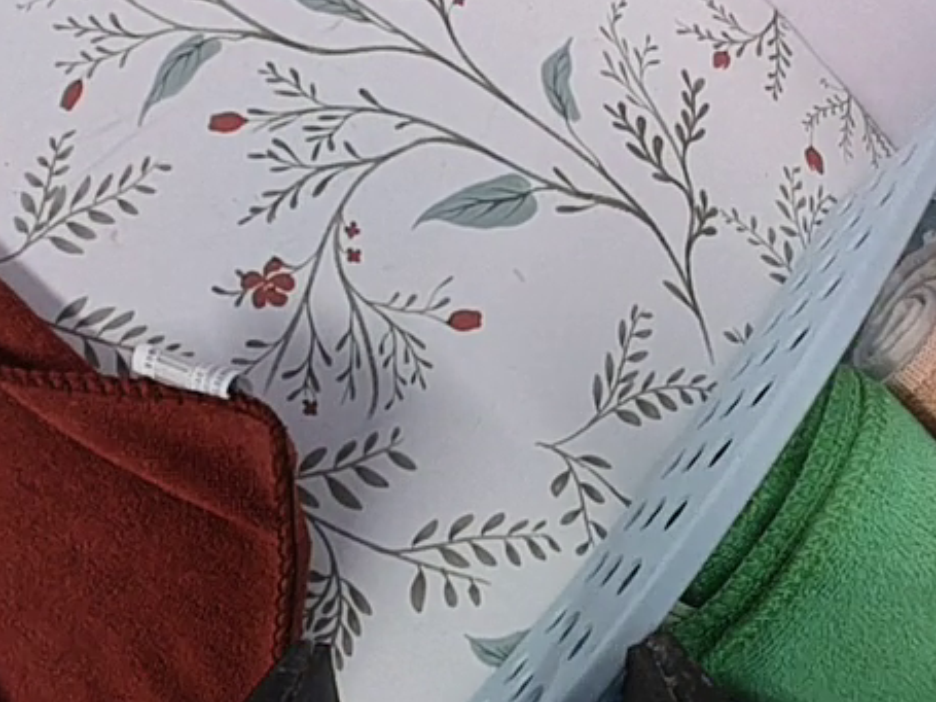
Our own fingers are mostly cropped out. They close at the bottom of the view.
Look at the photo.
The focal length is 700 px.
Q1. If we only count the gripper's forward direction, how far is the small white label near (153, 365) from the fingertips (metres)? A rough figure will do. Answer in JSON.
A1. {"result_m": 0.08}

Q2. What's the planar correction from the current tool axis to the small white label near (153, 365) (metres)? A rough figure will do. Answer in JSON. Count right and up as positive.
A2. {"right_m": -0.08, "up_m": 0.01}

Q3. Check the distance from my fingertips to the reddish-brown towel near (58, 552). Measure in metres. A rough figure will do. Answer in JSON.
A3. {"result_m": 0.12}

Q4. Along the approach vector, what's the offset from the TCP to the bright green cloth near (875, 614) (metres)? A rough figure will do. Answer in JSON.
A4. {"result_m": 0.02}

